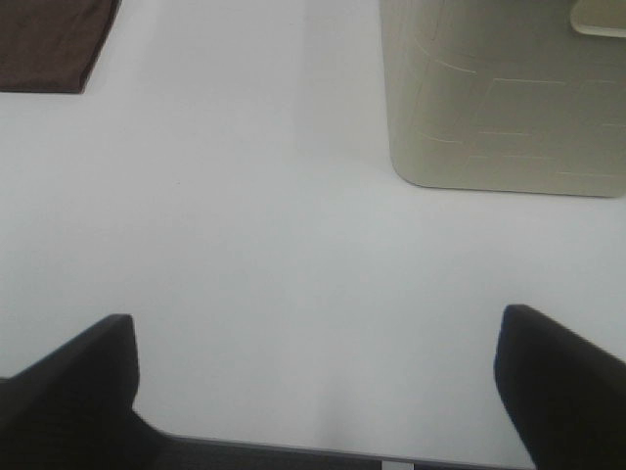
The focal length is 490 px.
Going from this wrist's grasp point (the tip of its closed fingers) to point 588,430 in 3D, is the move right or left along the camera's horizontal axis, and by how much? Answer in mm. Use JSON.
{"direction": "right", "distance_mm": 48}

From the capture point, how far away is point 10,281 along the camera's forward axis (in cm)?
36.5

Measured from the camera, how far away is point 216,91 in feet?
1.581

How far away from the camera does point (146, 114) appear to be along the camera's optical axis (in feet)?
1.515

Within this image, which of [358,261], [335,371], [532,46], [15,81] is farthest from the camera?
[15,81]

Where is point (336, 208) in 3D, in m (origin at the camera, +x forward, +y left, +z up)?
(0.410, -0.020, 0.009)

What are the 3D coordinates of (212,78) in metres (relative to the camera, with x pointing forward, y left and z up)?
(0.491, 0.100, 0.139)

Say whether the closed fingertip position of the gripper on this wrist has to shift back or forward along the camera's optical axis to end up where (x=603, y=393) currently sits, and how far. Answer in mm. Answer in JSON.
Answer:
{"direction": "back", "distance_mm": 39}

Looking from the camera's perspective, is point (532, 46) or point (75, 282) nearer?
point (532, 46)

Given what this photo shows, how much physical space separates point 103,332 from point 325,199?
31.8 cm

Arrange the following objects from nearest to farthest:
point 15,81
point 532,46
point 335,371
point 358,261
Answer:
point 532,46 < point 335,371 < point 358,261 < point 15,81

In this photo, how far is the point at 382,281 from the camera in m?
0.374

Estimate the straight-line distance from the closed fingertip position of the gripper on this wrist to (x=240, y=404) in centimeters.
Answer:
22.6

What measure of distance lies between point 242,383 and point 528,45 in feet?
0.900

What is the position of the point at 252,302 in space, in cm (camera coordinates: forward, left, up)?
(36.1, 4.5, -6.2)

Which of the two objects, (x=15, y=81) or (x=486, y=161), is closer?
(x=486, y=161)

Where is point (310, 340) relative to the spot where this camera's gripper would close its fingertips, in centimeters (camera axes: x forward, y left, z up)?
(22.6, 0.2, -5.5)

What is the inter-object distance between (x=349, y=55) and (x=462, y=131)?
207 millimetres

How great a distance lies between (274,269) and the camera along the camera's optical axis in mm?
376

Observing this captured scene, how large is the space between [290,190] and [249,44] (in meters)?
0.197

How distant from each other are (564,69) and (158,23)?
41.7 centimetres

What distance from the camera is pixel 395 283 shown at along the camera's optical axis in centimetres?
37.3

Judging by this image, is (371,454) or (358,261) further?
(358,261)

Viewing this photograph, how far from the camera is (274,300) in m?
0.362

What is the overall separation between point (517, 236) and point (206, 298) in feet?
0.825

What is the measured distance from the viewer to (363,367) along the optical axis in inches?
13.28

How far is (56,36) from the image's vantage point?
0.505 metres
